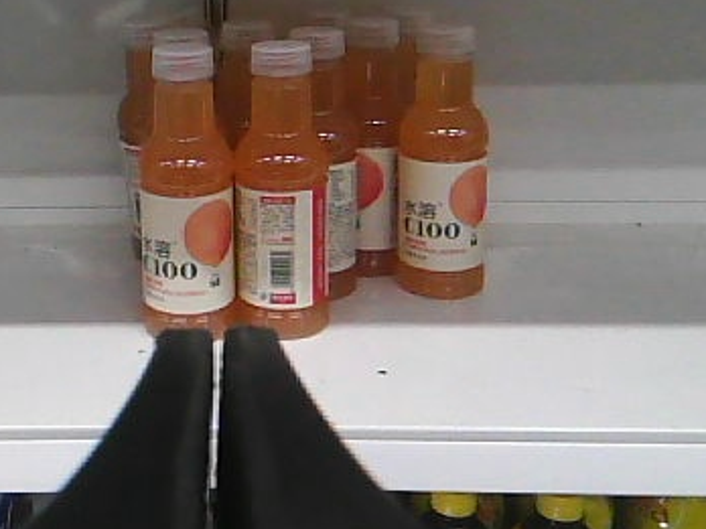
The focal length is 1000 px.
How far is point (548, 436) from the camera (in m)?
0.557
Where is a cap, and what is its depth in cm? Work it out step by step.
Position in the image: (274, 59)
Edges: (252, 58), (311, 58)
Apparent size = 311 - 252 = 59 px
True size ~ 3.8 cm
Depth = focal length * true size / apparent size = 1000 * 3.8 / 59 = 64.4 cm
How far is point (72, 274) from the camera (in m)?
0.786
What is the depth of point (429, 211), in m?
0.715
